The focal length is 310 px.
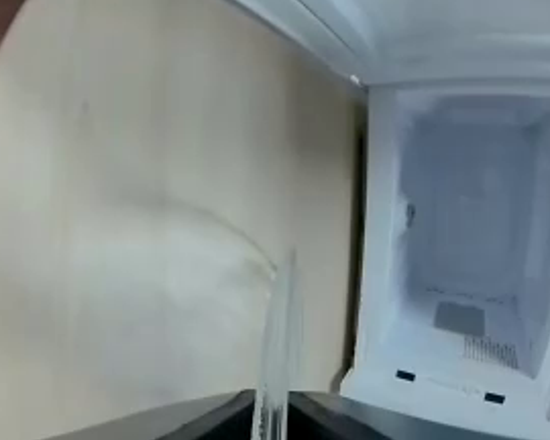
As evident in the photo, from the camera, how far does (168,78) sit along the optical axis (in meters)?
0.137

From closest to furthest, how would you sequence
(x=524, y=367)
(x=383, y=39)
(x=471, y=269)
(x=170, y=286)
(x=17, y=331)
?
(x=17, y=331) → (x=170, y=286) → (x=383, y=39) → (x=524, y=367) → (x=471, y=269)

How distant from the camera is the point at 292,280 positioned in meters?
0.234

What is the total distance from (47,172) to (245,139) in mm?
116

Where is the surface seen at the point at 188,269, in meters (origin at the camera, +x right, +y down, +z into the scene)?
(-0.046, 0.026, 0.157)

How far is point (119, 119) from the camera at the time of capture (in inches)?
4.68

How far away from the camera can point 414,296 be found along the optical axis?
0.470 metres

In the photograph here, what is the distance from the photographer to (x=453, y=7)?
153 millimetres

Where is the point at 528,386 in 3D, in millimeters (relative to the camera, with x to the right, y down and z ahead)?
(271, 171, 246)

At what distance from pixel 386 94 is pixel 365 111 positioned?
2.17 inches

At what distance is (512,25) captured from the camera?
156 mm

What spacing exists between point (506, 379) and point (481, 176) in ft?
1.058

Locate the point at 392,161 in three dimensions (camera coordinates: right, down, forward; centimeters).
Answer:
(12.3, -6.2, 31.4)

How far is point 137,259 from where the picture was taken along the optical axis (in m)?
0.132

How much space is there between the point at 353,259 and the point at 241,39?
0.930 feet

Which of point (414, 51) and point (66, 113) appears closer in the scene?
point (66, 113)

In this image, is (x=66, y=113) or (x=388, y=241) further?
(x=388, y=241)

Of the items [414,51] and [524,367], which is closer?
[414,51]

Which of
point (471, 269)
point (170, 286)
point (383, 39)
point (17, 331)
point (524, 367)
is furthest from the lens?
point (471, 269)

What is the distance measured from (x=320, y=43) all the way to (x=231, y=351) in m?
0.225

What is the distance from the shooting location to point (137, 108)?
126 millimetres

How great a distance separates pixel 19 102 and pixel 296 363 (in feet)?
0.913

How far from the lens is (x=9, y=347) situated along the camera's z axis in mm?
85
